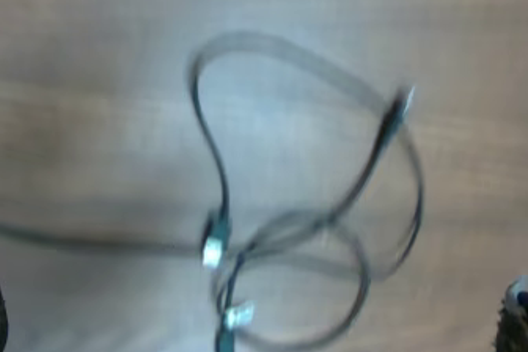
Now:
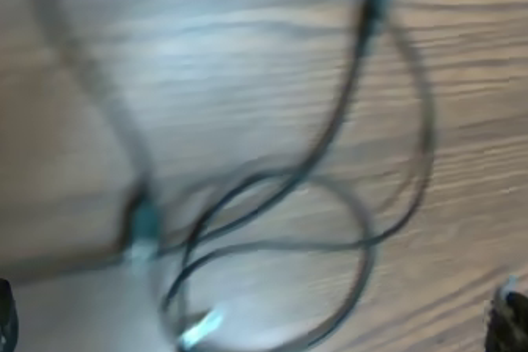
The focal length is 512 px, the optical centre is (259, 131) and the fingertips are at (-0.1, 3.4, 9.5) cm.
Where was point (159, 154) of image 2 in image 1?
[234, 193]
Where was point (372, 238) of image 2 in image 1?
[369, 277]
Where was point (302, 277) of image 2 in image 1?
[314, 295]
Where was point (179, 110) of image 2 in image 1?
[254, 167]
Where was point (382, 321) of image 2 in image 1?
[365, 345]
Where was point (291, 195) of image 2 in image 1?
[319, 235]
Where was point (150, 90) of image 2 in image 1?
[235, 151]
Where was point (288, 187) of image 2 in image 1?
[316, 230]
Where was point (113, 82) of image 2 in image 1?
[214, 140]
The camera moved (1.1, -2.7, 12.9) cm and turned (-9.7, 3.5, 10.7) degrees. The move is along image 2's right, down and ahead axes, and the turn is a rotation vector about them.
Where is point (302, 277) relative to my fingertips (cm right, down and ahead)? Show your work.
In image 1: (314, 295)
Lens distortion: small
Without the rotation = (314, 295) rotated by (9.7, -3.5, -10.7) degrees = (302, 194)
Parallax in y = 194 − 277 = -83 px
Pixels from centre = 194 − 131 = 63 px
Depth = (focal length × move down − pixels from centre × move ahead) ÷ parallax = (512 × (-2.7) − 63 × 12.9) ÷ (-83) = (-1382.4 − 812.7) ÷ (-83) = -2195.1 ÷ (-83) = 26.4 cm
Right of the camera = (x − centre x) × depth ÷ focal length = (302 − 259) × 26.4 ÷ 512 = 2.2 cm
Down from the camera = (y − centre y) × depth ÷ focal length = (277 − 131) × 26.4 ÷ 512 = 7.5 cm
From the fingertips = (right, down, depth) − fingertips = (2.2, 7.5, 26.4) − (-0.1, 3.4, 9.5) = (2.3, 4.1, 16.9) cm
If I closed now, would that point be between the fingertips? no
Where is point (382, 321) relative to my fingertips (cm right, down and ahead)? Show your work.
In image 1: (365, 345)
Lens distortion: small
Without the rotation = (365, 345) rotated by (9.7, -3.5, -10.7) degrees = (356, 229)
Parallax in y = 229 − 321 = -92 px
Pixels from centre = 229 − 131 = 98 px
Depth = (focal length × move down − pixels from centre × move ahead) ÷ parallax = (512 × (-2.7) − 98 × 12.9) ÷ (-92) = (-1382.4 − 1264.2) ÷ (-92) = -2646.6 ÷ (-92) = 28.8 cm
Right of the camera = (x − centre x) × depth ÷ focal length = (382 − 259) × 28.8 ÷ 512 = 6.9 cm
Down from the camera = (y − centre y) × depth ÷ focal length = (321 − 131) × 28.8 ÷ 512 = 10.7 cm
From the fingertips = (right, down, depth) − fingertips = (6.9, 10.7, 28.8) − (-0.1, 3.4, 9.5) = (7.0, 7.3, 19.3) cm
If I closed now, would that point be between the fingertips? no
